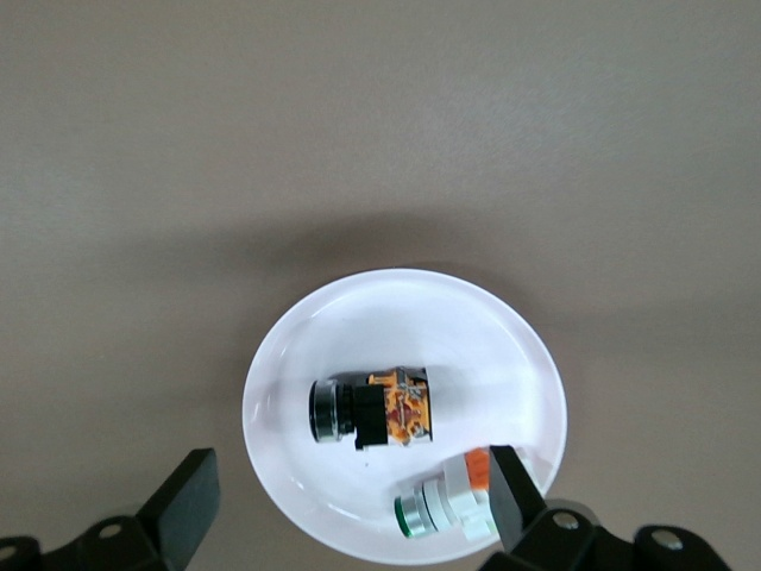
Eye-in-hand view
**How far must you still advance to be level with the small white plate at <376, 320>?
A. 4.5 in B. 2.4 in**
A

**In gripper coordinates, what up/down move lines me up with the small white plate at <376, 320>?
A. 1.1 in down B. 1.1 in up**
B

